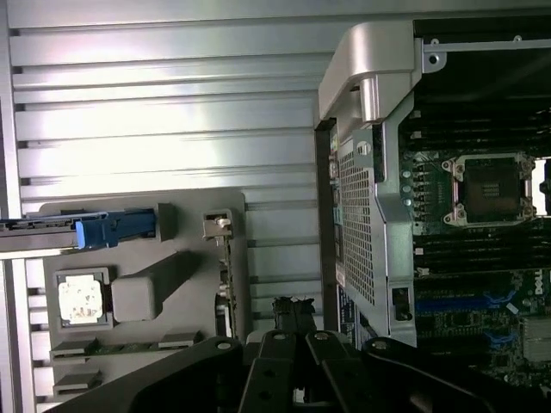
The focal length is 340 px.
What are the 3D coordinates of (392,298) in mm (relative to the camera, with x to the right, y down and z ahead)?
(70, 53, 201)

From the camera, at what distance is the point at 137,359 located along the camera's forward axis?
0.36 m

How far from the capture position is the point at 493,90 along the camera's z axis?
0.32 meters

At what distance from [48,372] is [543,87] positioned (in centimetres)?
58.3

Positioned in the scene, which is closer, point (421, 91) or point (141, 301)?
point (141, 301)

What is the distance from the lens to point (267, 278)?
0.37m

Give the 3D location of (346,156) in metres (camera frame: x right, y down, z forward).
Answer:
(0.060, -0.046, 0.284)

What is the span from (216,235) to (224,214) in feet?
0.27

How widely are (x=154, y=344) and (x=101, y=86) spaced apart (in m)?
0.28

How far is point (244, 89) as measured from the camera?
0.36 metres

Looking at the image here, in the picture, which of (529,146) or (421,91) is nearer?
(421,91)

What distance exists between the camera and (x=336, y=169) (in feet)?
1.08

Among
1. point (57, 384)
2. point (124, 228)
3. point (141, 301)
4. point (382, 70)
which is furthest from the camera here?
point (57, 384)

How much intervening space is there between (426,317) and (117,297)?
298mm

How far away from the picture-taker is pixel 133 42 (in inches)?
14.11

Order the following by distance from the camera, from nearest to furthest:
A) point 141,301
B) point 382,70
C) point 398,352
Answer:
point 398,352, point 382,70, point 141,301

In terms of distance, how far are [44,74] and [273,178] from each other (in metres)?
0.27

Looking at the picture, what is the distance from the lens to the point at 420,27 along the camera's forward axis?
196 millimetres

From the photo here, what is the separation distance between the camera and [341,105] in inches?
10.59

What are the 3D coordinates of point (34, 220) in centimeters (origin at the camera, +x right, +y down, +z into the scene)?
(-15.2, 0.6, 21.3)

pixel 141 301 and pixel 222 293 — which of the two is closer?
pixel 141 301

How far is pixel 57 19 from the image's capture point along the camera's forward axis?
1.175 ft

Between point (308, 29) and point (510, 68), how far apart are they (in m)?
0.20
